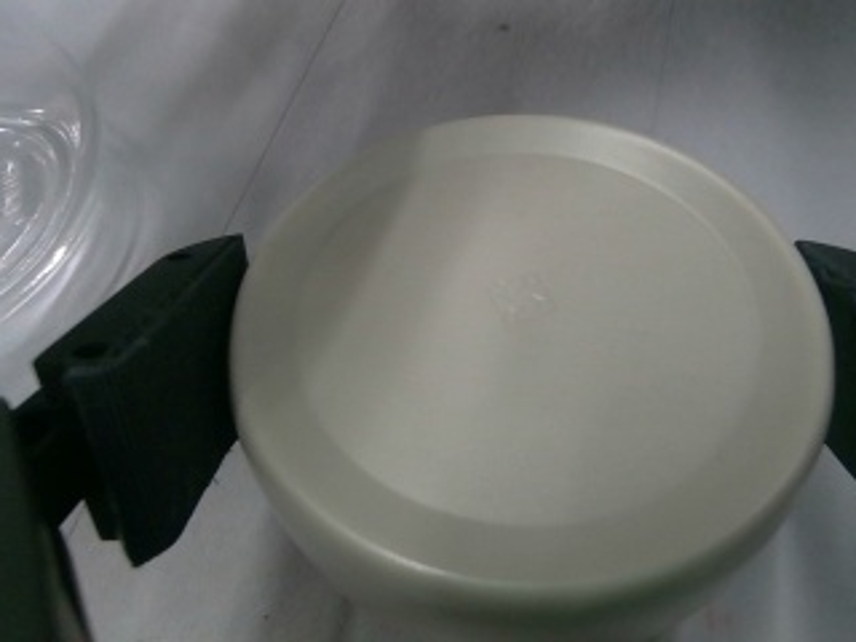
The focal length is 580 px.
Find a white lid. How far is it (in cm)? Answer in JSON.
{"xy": [528, 362], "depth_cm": 7.5}
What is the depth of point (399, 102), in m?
0.150
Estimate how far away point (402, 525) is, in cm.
6.3
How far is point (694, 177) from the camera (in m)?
0.088
